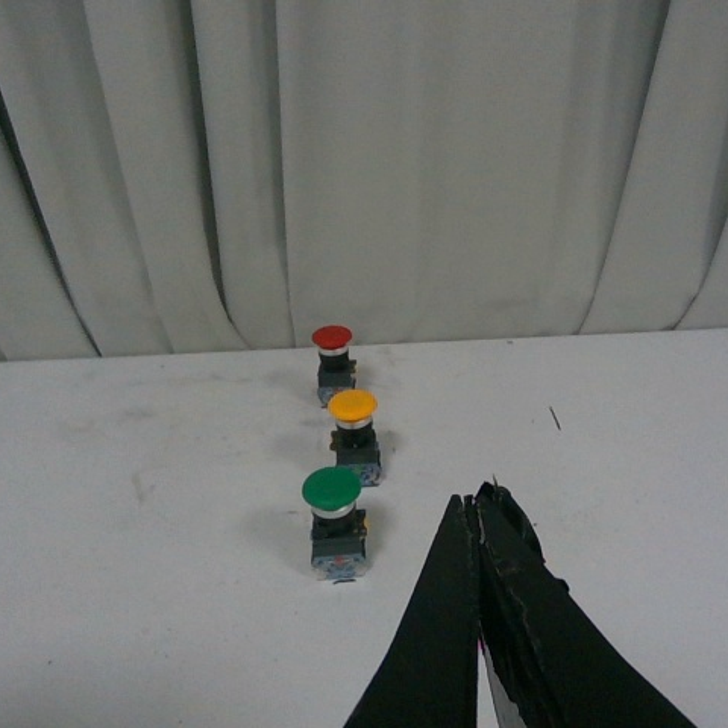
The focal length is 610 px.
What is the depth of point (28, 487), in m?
0.51
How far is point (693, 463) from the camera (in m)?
0.51
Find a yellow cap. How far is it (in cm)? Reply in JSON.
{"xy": [354, 405], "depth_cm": 46.7}
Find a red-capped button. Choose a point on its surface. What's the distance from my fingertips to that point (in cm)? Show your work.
Where the fingertips would meet: pixel (444, 507), depth ≈ 10.0 cm
Red-capped button: pixel (329, 337), depth ≈ 57.0 cm
Ahead = object depth - fingertip depth = 57.0 - 10.0 = 47.0 cm
Right of the fingertips ≈ -7.1 cm
Down from the fingertips ≈ -5.5 cm
Straight-line distance = √(ahead² + right² + down²) = √(47.0² + (-7.1)² + (-5.5)²) = 47.9 cm
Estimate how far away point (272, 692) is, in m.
0.35
